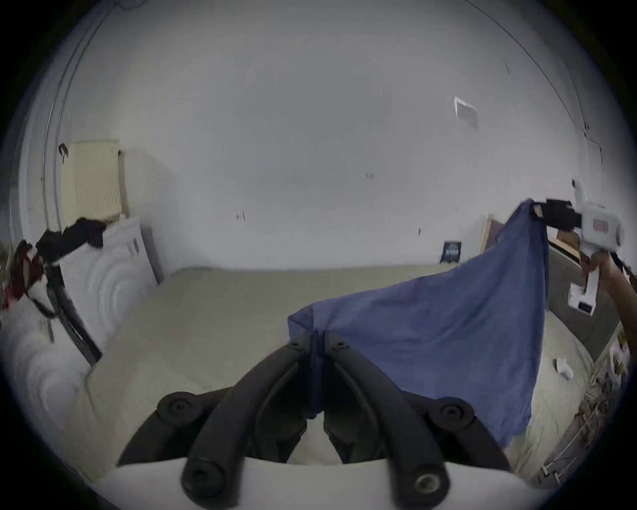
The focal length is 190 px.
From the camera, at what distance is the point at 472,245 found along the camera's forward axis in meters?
1.086

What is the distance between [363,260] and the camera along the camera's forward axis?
104.5cm

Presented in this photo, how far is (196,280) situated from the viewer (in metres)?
0.798

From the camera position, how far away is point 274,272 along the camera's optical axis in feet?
3.044

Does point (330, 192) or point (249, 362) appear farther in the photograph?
point (330, 192)

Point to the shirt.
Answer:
(431,338)

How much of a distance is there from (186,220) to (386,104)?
4.022 ft

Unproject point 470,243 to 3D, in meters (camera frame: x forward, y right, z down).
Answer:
(1.078, 1.108, -0.091)

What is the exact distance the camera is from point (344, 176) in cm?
86.0

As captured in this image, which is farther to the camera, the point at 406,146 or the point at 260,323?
the point at 406,146

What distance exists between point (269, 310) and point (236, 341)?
0.599ft

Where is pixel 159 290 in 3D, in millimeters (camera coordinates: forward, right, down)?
(686, -772, 166)

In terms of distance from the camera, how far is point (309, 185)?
2.835ft

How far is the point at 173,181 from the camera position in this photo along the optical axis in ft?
2.532

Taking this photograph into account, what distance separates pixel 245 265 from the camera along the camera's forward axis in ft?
3.271

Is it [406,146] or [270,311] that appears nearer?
[270,311]

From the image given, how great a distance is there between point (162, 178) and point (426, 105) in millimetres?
1525

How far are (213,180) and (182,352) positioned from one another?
0.783 metres
